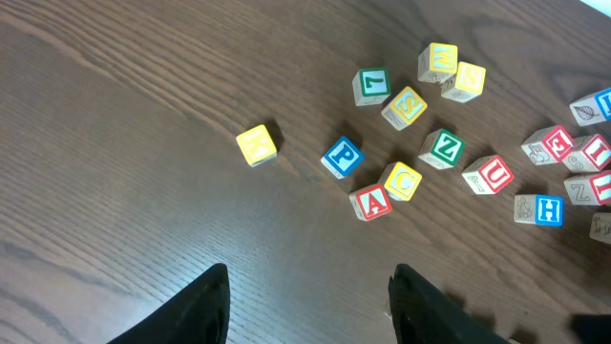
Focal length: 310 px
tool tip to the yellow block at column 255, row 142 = 221 mm
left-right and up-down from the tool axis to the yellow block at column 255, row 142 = left 51 mm, then down 35 mm
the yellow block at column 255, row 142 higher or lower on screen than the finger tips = higher
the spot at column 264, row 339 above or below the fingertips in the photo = below
